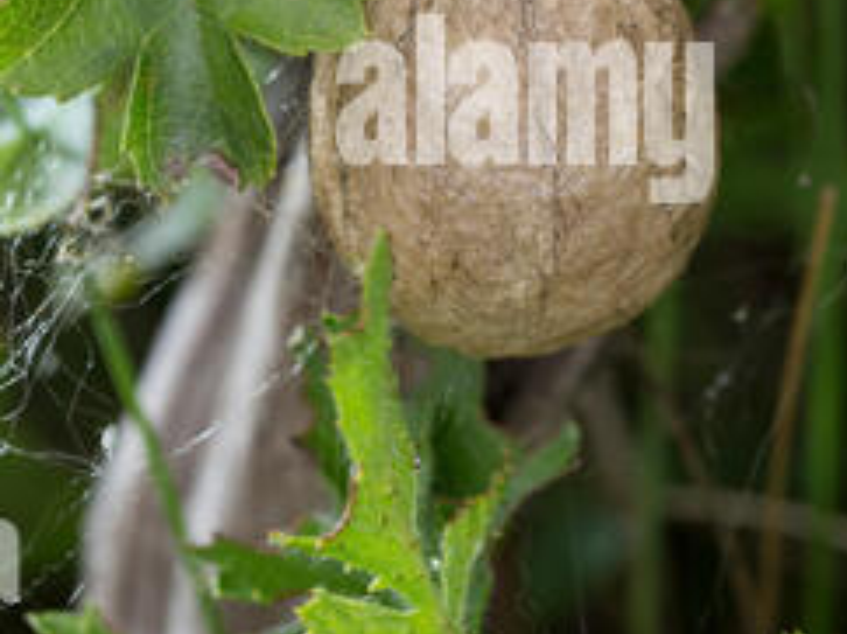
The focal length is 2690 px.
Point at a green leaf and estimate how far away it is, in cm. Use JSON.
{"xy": [376, 453], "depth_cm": 11.5}
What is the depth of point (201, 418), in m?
0.160
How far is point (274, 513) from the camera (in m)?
0.156
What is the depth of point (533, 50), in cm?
12.4
